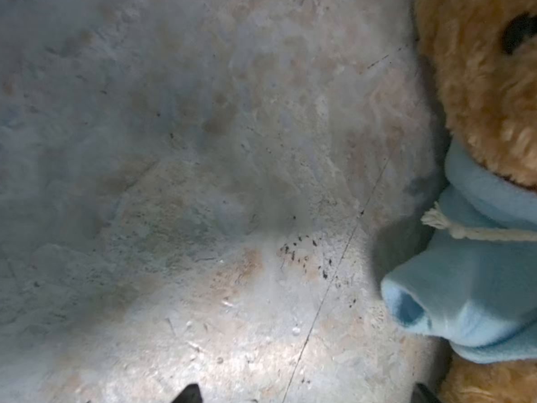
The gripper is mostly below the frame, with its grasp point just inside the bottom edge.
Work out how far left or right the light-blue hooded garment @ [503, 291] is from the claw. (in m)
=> 0.098 right
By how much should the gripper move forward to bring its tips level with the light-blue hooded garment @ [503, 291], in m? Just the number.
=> 0.056
